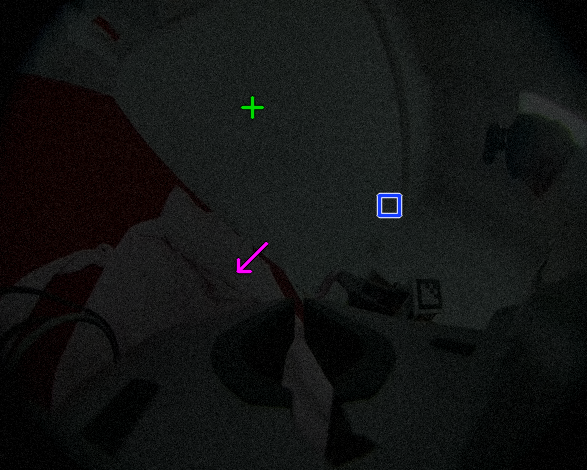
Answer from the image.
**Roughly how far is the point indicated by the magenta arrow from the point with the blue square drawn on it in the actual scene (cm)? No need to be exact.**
approx. 145 cm

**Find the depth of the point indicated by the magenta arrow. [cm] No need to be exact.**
approx. 38 cm

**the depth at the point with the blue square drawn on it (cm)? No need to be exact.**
approx. 124 cm

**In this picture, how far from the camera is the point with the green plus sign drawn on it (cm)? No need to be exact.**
approx. 40 cm

